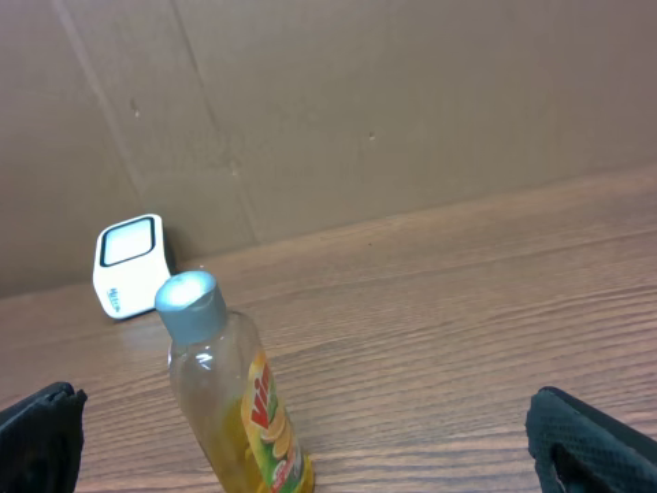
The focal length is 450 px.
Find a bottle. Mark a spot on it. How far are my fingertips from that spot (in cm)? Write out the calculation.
Where the fingertips would meet: at (315, 408), depth: about 9.5 cm
Bottle: at (236, 403), depth: about 22.3 cm
Forward = object depth - fingertip depth = 22.3 - 9.5 = 12.8 cm
Right of the fingertips: about -4.0 cm
Down from the fingertips: about 4.5 cm
Total distance = sqrt(forward^2 + right^2 + down^2) = sqrt(12.8^2 + (-4.0)^2 + 4.5^2) = 14.1 cm
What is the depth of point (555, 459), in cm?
8.5
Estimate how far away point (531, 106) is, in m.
0.548
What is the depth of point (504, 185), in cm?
59.7
